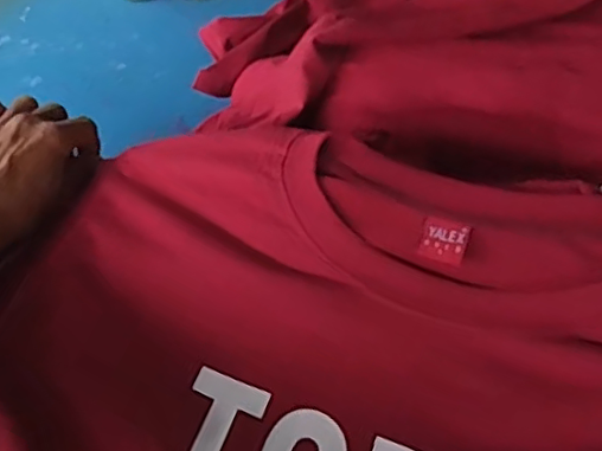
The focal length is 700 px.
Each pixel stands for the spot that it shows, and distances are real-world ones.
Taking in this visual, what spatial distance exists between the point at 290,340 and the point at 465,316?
0.098m

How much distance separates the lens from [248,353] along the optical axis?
415 millimetres

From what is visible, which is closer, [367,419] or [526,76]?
[367,419]

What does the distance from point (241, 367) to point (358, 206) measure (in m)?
0.116

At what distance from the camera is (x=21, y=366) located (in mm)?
407

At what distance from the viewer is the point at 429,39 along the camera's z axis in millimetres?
548

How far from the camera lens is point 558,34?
1.744 ft

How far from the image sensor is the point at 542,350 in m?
0.381

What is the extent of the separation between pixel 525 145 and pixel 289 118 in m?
0.178

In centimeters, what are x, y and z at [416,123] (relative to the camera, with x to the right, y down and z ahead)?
(8.8, -7.8, 53.9)

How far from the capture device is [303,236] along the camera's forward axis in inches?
16.44

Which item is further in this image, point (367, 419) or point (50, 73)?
point (50, 73)

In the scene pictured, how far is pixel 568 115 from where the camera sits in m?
0.509

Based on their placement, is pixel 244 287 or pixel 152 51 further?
pixel 152 51

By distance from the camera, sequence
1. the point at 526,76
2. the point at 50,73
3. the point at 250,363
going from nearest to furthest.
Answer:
the point at 250,363, the point at 526,76, the point at 50,73

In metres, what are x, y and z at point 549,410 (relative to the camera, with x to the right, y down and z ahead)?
(0.125, 0.093, 0.375)

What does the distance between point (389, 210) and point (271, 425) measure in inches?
5.46

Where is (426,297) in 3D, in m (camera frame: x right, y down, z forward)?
(0.069, 0.039, 0.399)

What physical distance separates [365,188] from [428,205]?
3.7cm

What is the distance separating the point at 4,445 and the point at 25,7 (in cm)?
71.4

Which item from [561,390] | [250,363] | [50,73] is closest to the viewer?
[561,390]

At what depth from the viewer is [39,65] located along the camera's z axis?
851 millimetres

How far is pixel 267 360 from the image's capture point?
413mm
